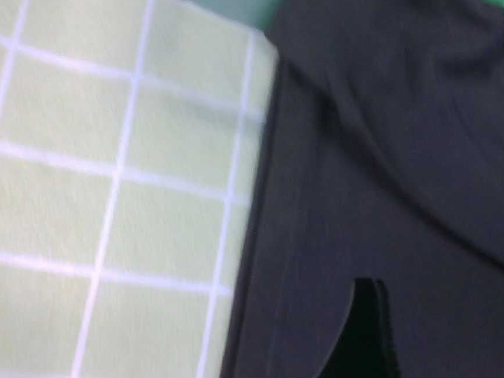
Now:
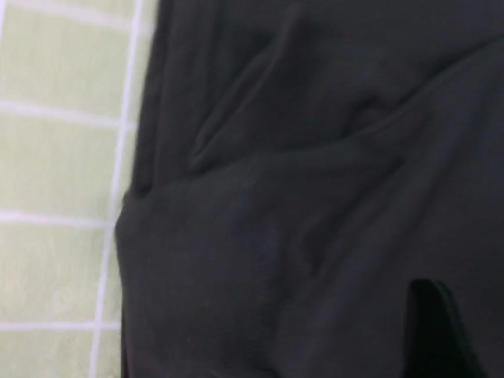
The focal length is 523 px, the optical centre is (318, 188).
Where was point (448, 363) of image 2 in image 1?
on the gripper
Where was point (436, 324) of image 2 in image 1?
on the gripper
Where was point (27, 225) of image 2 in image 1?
out of view
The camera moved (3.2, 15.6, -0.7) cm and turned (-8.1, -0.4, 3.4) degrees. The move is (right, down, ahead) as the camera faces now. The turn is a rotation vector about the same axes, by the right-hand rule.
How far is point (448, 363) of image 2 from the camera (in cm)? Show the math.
Match in image 1: it moves with the camera, so can't triangulate
Estimated depth ≈ 8.7 cm
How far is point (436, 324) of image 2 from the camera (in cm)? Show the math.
Match in image 1: it moves with the camera, so can't triangulate
Estimated depth ≈ 9.6 cm
